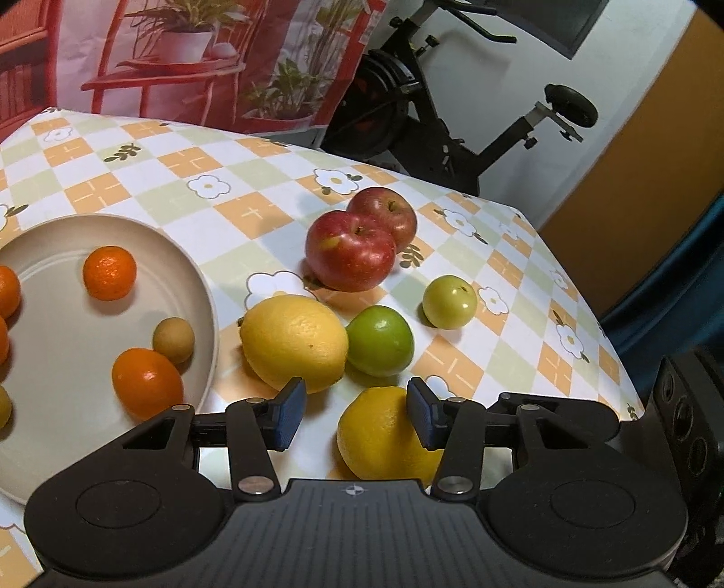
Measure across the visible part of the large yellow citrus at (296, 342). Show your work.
Real size ~ 5.9 cm
Opposite edges: (240, 337), (347, 348)
Apparent size = sqrt((347 - 240)**2 + (348 - 337)**2) = 108 px
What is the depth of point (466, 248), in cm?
40.3
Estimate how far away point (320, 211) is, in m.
0.332
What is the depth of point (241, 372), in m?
0.196
